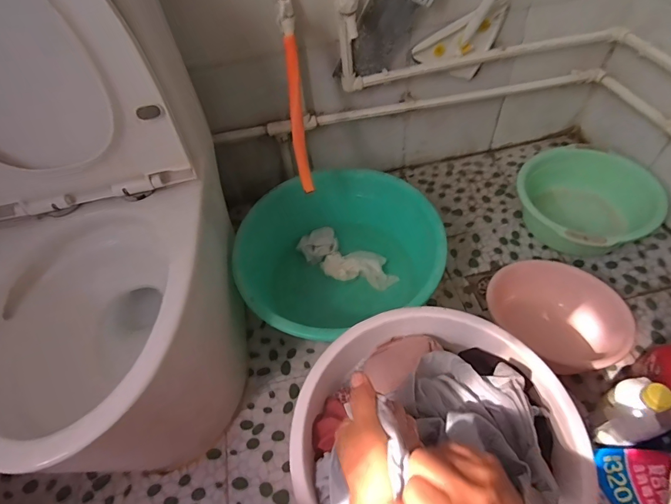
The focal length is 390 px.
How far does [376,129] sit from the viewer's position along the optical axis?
3.482 ft

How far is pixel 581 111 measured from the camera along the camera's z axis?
1.089 metres

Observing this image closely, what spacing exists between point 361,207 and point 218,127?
383 millimetres

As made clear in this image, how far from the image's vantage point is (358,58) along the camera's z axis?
2.855ft

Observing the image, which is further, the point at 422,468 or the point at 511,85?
the point at 511,85

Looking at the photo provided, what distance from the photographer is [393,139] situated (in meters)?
1.099

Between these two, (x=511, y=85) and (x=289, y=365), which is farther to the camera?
(x=511, y=85)

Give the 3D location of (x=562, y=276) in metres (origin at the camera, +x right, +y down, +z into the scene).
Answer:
(0.489, 0.052, 0.841)

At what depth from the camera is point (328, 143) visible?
107.1 centimetres

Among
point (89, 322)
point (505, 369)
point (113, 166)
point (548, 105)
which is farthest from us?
point (548, 105)

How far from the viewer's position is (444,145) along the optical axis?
1151mm

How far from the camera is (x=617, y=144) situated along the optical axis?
1022mm

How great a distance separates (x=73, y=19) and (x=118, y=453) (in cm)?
66.9

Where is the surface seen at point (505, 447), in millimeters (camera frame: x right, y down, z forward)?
(176, 201, 404)

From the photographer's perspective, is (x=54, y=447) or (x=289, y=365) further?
(x=289, y=365)

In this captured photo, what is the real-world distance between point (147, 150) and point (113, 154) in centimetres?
5.4

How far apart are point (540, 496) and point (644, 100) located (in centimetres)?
92.7

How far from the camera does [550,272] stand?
2.777 feet

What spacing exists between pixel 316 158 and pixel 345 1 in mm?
450

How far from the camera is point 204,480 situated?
2.438 ft

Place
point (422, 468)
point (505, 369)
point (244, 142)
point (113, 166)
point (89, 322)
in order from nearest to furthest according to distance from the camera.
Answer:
point (422, 468), point (505, 369), point (113, 166), point (89, 322), point (244, 142)

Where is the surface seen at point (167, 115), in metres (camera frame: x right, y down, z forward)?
(-0.264, -0.215, 0.615)

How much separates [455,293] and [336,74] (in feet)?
1.937
